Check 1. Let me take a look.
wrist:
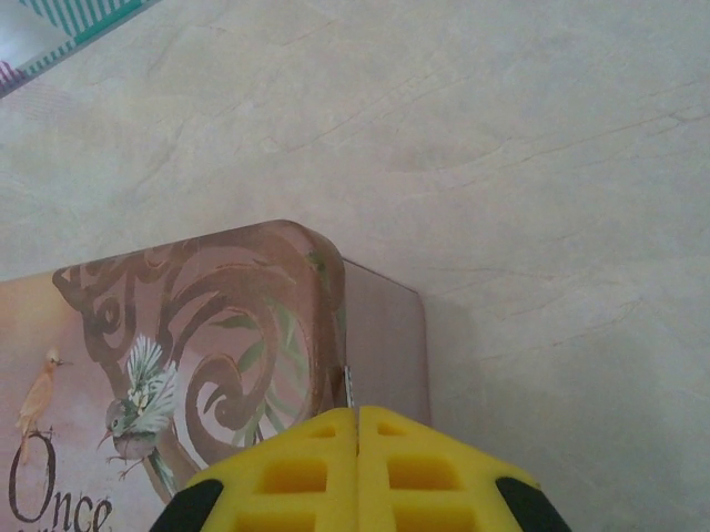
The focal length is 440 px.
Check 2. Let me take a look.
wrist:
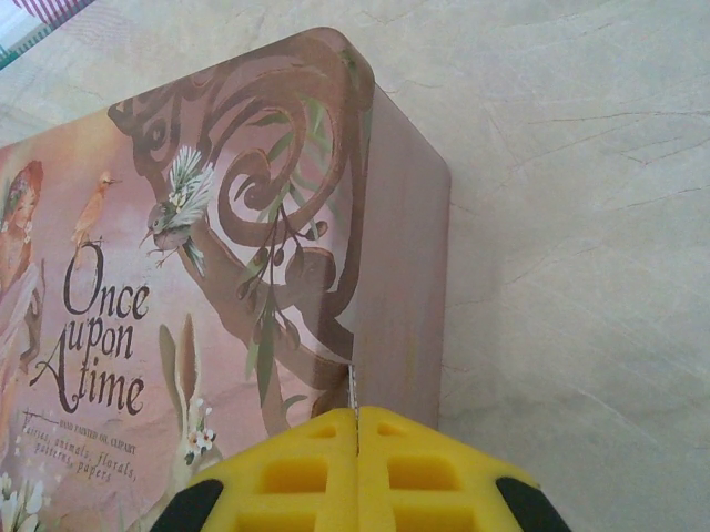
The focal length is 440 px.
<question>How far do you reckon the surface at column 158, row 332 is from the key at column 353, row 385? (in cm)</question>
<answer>around 5.8 centimetres</answer>
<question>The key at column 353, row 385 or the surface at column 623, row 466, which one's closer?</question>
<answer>the key at column 353, row 385</answer>
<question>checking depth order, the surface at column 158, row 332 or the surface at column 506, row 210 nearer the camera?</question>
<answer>the surface at column 158, row 332</answer>
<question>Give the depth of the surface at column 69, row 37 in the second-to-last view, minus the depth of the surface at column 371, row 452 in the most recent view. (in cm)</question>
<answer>32.6 centimetres</answer>
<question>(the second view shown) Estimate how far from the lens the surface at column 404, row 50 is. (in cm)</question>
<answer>around 20.5 centimetres</answer>
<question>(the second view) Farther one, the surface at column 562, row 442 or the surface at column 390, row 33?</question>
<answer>the surface at column 390, row 33</answer>
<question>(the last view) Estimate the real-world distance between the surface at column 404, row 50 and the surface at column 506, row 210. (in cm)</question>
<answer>around 9.6 centimetres</answer>
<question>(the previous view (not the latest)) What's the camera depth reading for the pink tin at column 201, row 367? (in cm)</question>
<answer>around 11.1 centimetres</answer>
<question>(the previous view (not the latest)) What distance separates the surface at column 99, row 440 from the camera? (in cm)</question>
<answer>around 12.6 centimetres</answer>
